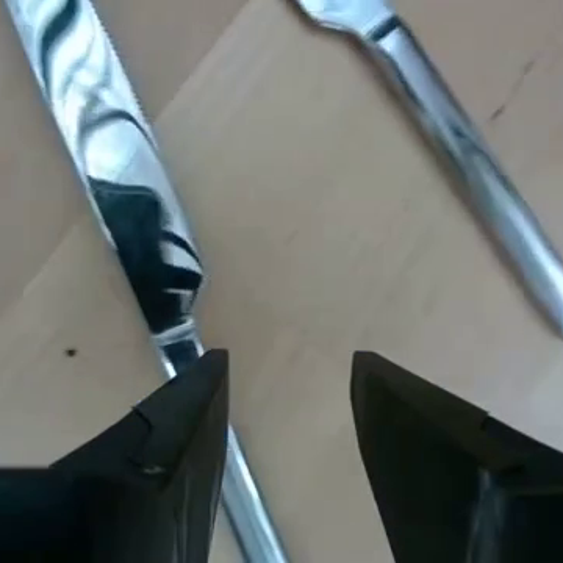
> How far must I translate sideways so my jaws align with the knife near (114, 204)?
4 centimetres to the left
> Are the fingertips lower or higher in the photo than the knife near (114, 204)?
lower
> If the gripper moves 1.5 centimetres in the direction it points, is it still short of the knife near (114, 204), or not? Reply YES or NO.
YES
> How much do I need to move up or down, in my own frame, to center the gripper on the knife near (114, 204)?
3 centimetres up
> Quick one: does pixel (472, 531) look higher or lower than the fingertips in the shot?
lower
